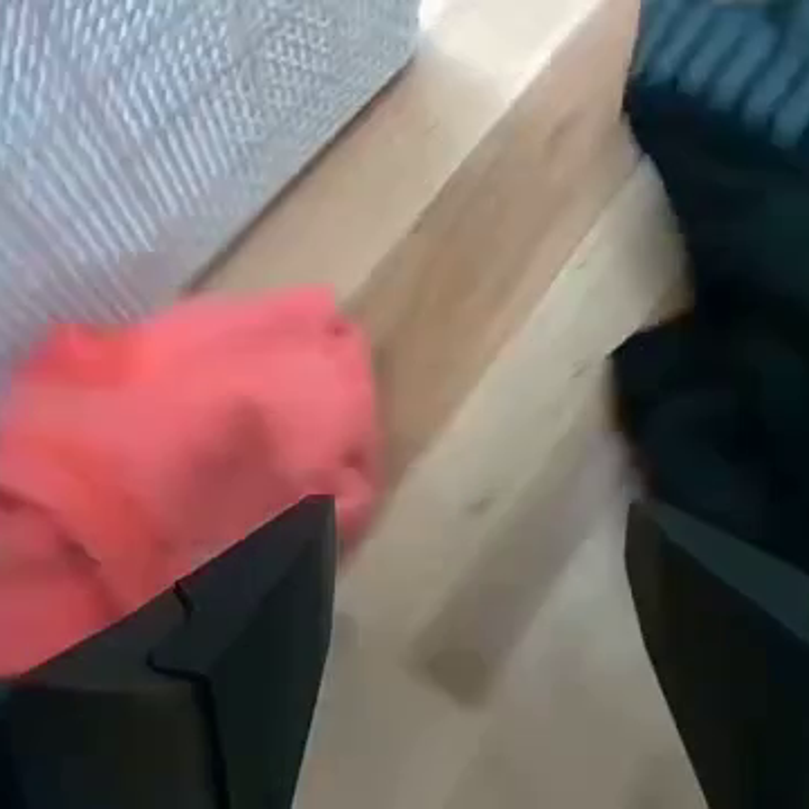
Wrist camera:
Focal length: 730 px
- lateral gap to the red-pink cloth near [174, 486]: left: 0.059 m
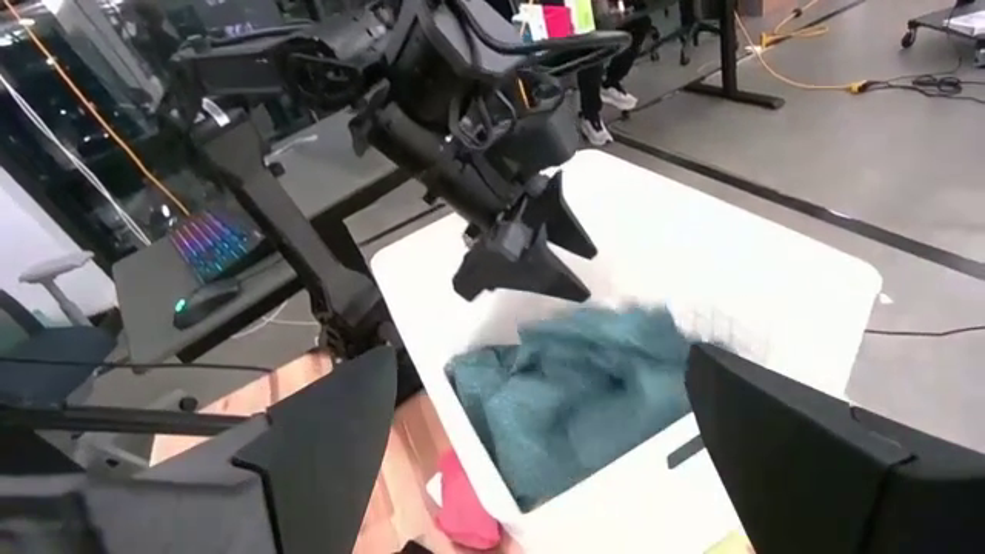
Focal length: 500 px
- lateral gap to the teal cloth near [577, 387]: right: 0.069 m
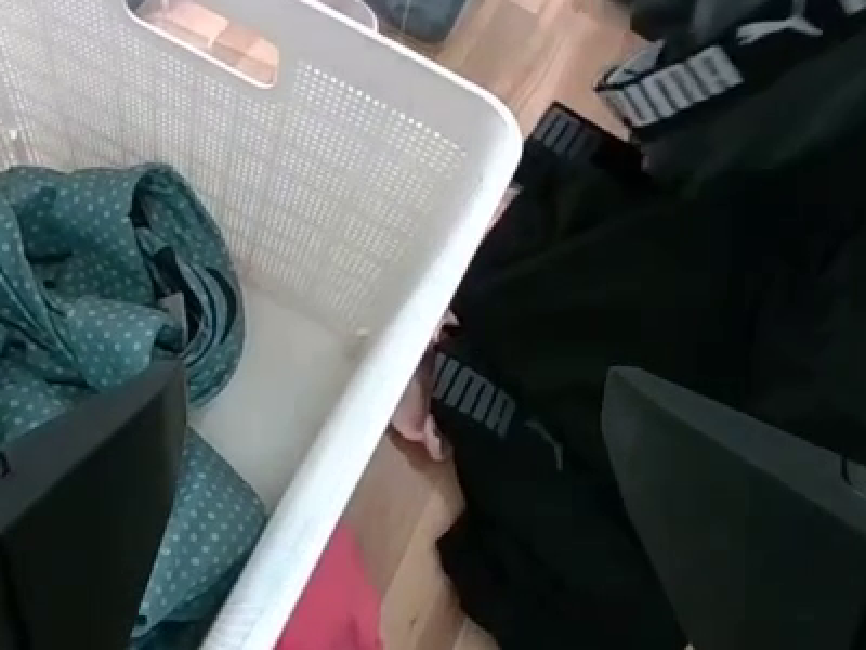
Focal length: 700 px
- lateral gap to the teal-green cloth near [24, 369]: left: 0.164 m
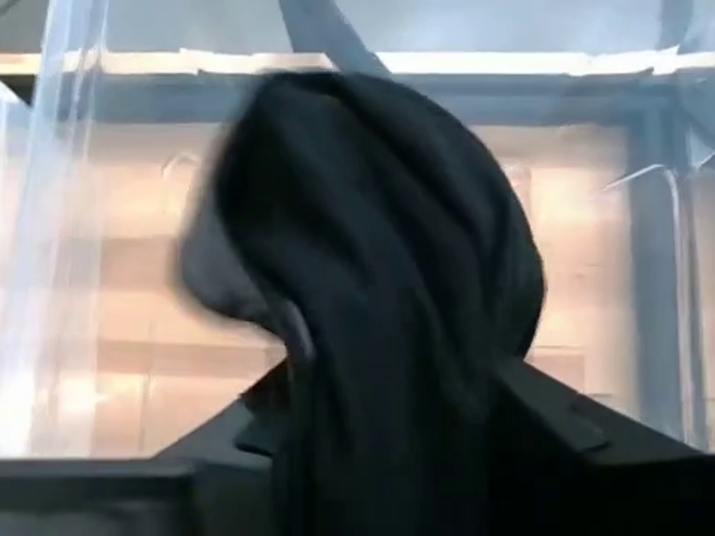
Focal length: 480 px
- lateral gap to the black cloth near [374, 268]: left: 0.006 m
